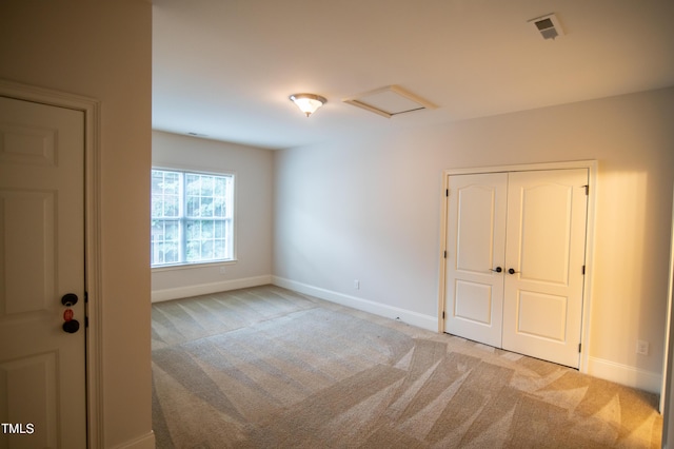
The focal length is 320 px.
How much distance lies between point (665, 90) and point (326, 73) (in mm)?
3018

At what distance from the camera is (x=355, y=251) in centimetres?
527

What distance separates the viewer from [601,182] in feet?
10.4

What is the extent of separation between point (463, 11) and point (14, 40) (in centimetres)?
232

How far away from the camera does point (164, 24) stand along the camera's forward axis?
210cm

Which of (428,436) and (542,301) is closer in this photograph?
(428,436)

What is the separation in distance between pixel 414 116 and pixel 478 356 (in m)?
2.89

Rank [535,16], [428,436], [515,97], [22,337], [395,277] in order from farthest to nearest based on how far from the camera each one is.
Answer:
[395,277]
[515,97]
[428,436]
[535,16]
[22,337]

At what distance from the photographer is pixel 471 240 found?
400cm

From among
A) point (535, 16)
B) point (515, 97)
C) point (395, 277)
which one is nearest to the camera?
point (535, 16)

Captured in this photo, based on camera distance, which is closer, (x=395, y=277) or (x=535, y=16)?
(x=535, y=16)

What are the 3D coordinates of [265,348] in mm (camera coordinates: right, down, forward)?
(-815, 1419, 3688)

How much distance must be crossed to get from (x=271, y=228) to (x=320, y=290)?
6.09 ft

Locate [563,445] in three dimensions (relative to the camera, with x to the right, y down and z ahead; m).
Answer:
(1.58, 1.53, 2.23)

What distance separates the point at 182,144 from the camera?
549 centimetres

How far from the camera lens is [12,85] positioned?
4.98 ft

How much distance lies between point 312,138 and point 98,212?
4.05 metres

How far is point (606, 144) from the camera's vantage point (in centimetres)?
314

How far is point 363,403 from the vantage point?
2.67 m

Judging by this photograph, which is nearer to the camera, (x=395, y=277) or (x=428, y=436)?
(x=428, y=436)

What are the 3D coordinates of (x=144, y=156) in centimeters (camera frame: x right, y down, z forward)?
(-116, -41, 195)

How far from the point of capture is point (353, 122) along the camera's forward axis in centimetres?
441

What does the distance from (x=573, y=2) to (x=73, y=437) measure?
143 inches
